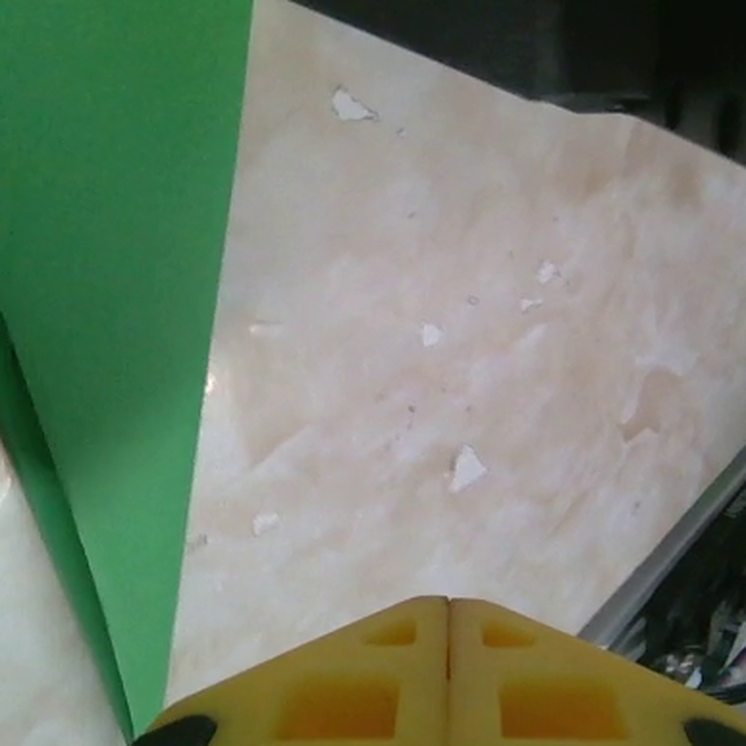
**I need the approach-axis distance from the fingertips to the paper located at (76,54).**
3.9 cm in the pointing direction.

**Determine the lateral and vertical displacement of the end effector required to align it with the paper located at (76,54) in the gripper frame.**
You'd move 5.0 cm to the left and 6.5 cm up.

